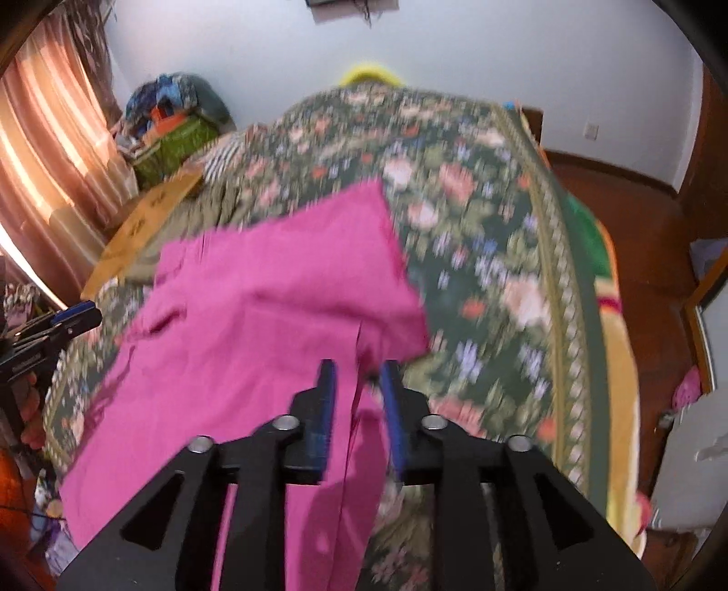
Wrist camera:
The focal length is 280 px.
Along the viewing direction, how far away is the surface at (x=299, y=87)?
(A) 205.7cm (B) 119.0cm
(B)
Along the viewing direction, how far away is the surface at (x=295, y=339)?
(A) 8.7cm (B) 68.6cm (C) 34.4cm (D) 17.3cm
(D)
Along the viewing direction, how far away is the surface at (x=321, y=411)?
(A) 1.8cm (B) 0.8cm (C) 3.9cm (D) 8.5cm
(D)
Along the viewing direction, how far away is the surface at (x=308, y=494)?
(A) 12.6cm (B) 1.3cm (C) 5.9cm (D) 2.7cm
(A)
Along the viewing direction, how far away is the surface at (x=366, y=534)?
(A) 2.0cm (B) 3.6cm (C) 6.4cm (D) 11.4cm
(D)
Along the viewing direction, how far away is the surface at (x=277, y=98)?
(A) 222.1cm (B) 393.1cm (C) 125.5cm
(C)
